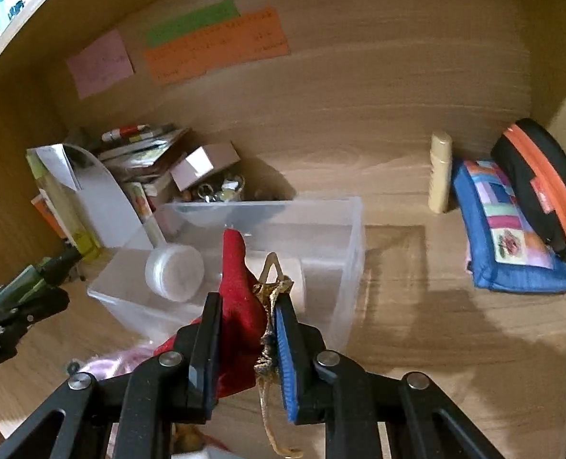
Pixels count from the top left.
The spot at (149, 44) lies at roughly 34 centimetres from the camera.
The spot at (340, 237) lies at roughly 31 centimetres from the camera.
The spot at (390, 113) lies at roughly 34 centimetres from the camera.
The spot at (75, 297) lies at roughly 37 centimetres from the camera.
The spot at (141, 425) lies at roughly 5 centimetres from the camera.
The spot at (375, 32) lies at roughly 27 centimetres from the camera.
